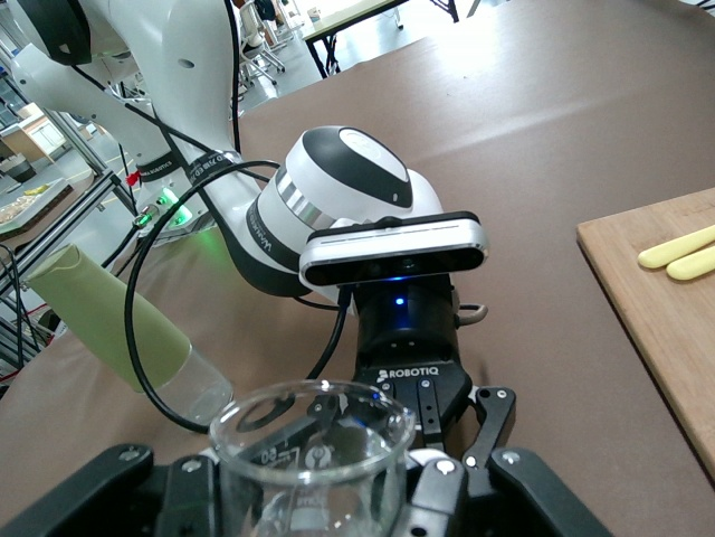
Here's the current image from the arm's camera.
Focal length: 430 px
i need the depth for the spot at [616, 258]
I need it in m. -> The depth is 0.406 m.
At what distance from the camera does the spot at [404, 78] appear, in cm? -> I'd say 110.9 cm.
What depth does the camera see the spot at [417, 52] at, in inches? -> Close to 49.2 in.
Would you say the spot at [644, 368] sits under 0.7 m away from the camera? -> Yes.
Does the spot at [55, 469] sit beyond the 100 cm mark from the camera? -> No.
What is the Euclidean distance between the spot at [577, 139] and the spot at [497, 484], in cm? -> Looks like 62.3 cm.
